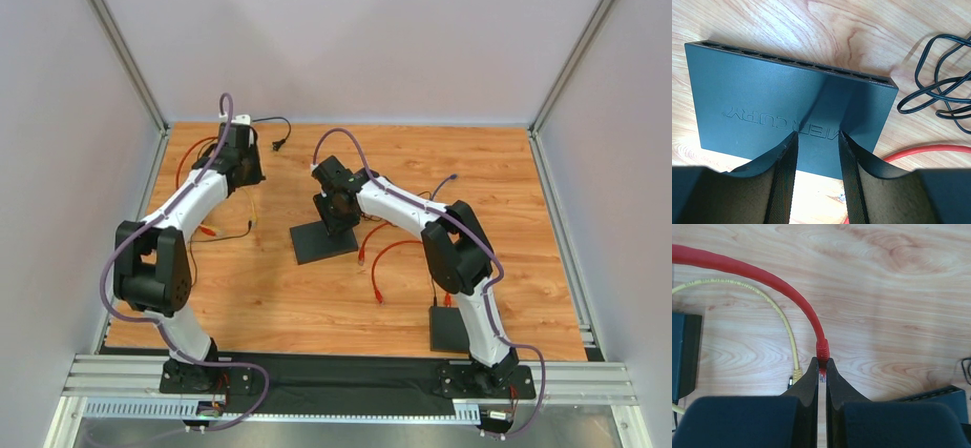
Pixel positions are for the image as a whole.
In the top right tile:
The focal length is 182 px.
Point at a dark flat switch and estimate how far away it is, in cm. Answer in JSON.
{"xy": [765, 79], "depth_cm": 13.4}
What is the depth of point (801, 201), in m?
0.233
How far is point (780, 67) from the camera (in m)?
0.129
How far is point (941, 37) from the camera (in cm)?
12.7
